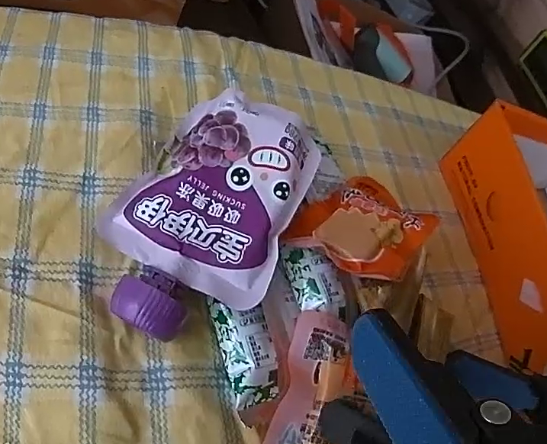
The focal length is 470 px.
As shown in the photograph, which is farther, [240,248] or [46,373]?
[240,248]

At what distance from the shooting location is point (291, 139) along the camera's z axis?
21.4cm

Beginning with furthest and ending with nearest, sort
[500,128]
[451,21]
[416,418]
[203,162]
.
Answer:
[451,21]
[500,128]
[203,162]
[416,418]

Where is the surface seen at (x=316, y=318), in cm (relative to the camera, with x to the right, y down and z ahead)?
(1.9, 4.1, 19.8)

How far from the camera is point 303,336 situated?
196mm

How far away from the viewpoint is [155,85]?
0.865ft

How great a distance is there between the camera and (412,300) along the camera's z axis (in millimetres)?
212

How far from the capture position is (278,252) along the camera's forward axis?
21.7cm

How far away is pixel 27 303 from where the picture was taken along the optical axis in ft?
0.562

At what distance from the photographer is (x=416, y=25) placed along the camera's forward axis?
2.926 feet

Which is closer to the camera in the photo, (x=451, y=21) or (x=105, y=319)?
(x=105, y=319)

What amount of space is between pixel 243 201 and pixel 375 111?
0.634 feet

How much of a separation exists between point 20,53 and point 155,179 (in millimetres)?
130

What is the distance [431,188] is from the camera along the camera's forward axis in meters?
0.336

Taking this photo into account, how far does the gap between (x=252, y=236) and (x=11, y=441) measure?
0.127m

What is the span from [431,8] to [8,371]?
3.277 ft

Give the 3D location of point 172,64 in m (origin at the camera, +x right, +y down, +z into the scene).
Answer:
(-0.061, -0.098, 0.278)

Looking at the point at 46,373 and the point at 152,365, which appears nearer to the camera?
the point at 46,373

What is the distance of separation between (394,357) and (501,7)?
3.330ft

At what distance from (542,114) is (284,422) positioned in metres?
0.652

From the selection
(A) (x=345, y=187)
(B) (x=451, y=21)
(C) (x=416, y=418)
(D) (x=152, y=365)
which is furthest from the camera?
(B) (x=451, y=21)

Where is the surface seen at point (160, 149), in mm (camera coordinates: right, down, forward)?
(-59, -38, 242)

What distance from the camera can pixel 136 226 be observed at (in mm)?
191
